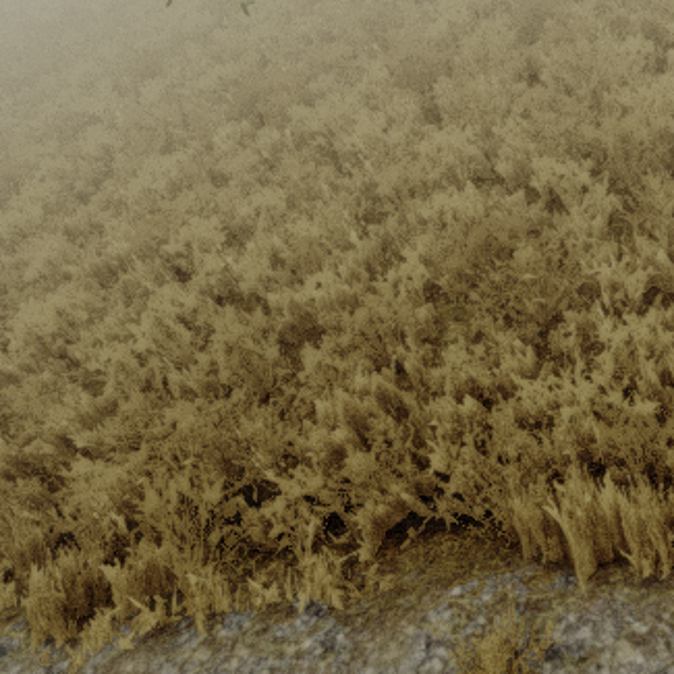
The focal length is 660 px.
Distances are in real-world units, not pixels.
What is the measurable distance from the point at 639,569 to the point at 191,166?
6.31 m

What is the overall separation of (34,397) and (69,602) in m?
2.02

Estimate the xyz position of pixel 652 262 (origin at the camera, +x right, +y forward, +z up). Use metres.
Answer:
(2.12, 4.21, 0.50)

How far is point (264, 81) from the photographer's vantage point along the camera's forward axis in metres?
8.33

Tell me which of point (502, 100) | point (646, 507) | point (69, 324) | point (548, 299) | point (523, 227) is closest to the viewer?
point (646, 507)

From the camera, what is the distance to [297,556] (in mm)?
4024

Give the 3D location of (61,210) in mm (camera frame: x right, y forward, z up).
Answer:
(-3353, 8501, 1629)

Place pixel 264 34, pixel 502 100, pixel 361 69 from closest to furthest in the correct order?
1. pixel 502 100
2. pixel 361 69
3. pixel 264 34

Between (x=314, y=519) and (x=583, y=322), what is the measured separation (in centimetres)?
210

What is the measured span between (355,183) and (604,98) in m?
2.44

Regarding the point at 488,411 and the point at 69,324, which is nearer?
the point at 488,411

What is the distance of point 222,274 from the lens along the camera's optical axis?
6203 millimetres

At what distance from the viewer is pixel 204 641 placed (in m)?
3.68

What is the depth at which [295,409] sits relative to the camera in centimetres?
504

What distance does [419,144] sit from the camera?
6281 millimetres

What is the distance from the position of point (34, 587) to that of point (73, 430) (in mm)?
1583

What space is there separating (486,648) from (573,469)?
1112 millimetres

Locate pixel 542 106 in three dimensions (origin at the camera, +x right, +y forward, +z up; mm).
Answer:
(1969, 5912, 2211)

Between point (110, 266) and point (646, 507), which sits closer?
point (646, 507)

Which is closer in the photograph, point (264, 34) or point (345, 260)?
point (345, 260)

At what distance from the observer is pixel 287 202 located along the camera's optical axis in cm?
676

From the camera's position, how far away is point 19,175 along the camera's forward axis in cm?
929

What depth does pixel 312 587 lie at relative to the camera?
3.72 metres
